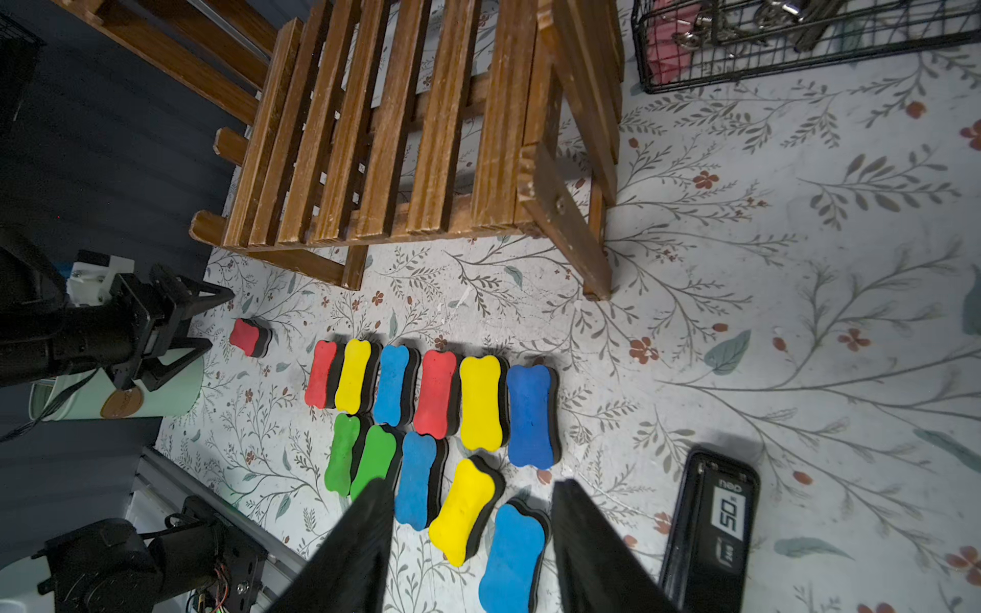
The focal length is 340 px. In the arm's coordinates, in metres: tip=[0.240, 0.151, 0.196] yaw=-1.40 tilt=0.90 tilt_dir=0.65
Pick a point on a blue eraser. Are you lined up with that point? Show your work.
Blue eraser: pixel (533, 448)
Going straight down, the gripper lands at: (605, 448)
Error right in the image ~ -0.049 m
Error up in the image ~ -0.001 m
Image right, in the arm's axes = (cos(yaw), sin(yaw)) = (cos(-1.40), sin(-1.40)) = (0.170, -0.985)
Image up, in the arm's axes = (-sin(yaw), cos(yaw)) = (0.985, 0.170)
Move = error right * image right + error up * image up = -0.049 * (0.170, -0.985) + (-0.001) * (0.985, 0.170) = (-0.009, 0.048) m
New position = tip + move = (0.240, 0.151) + (-0.009, 0.048) = (0.231, 0.199) m
Distance to move = sqrt((-0.009)**2 + 0.048**2) = 0.049 m
Lined up (within 0.02 m)? 0.049 >= 0.02, so no
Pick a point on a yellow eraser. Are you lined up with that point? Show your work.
Yellow eraser: pixel (482, 371)
Going straight down, the gripper lands at: (605, 448)
Error right in the image ~ -0.093 m
Error up in the image ~ 0.054 m
Image right, in the arm's axes = (cos(yaw), sin(yaw)) = (cos(-1.40), sin(-1.40)) = (0.170, -0.985)
Image up, in the arm's axes = (-sin(yaw), cos(yaw)) = (0.985, 0.170)
Move = error right * image right + error up * image up = -0.093 * (0.170, -0.985) + 0.054 * (0.985, 0.170) = (0.037, 0.101) m
New position = tip + move = (0.240, 0.151) + (0.037, 0.101) = (0.277, 0.252) m
Distance to move = sqrt(0.037**2 + 0.101**2) = 0.108 m
Lined up (within 0.02 m)? 0.108 >= 0.02, so no
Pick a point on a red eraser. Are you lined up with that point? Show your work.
Red eraser: pixel (437, 418)
Going straight down, the gripper lands at: (605, 448)
Error right in the image ~ -0.139 m
Error up in the image ~ 0.018 m
Image right, in the arm's axes = (cos(yaw), sin(yaw)) = (cos(-1.40), sin(-1.40)) = (0.170, -0.985)
Image up, in the arm's axes = (-sin(yaw), cos(yaw)) = (0.985, 0.170)
Move = error right * image right + error up * image up = -0.139 * (0.170, -0.985) + 0.018 * (0.985, 0.170) = (-0.006, 0.140) m
New position = tip + move = (0.240, 0.151) + (-0.006, 0.140) = (0.234, 0.291) m
Distance to move = sqrt((-0.006)**2 + 0.140**2) = 0.140 m
Lined up (within 0.02 m)? 0.140 >= 0.02, so no
